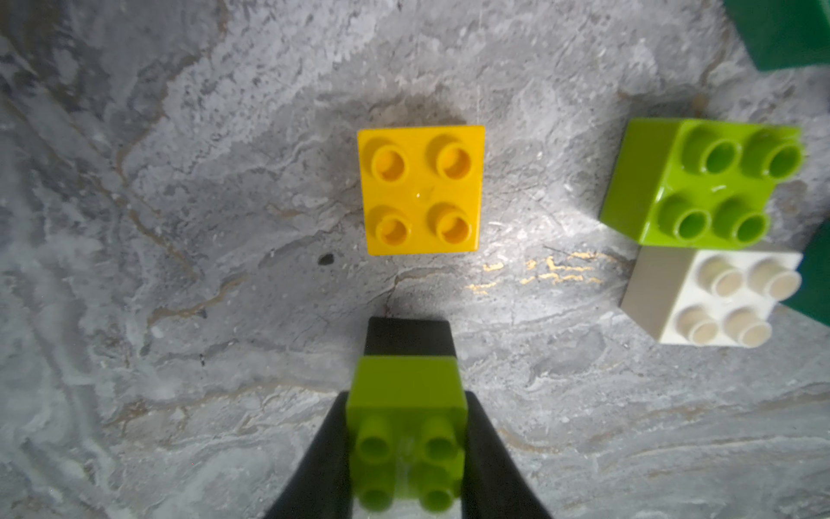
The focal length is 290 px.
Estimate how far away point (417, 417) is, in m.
0.074
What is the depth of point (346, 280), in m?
0.107
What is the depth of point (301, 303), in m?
0.110
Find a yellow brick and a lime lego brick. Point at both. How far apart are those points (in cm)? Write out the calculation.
Yellow brick: at (422, 166), depth ~ 7.3 cm
Lime lego brick: at (698, 174), depth ~ 7.3 cm
Difference across the image ~ 7.0 cm
Depth difference = 7.3 - 7.3 = 0.0 cm
Straight-line distance = sqrt(difference across the image**2 + depth difference**2) = sqrt(7.0**2 + 0.0**2) = 7.0 cm
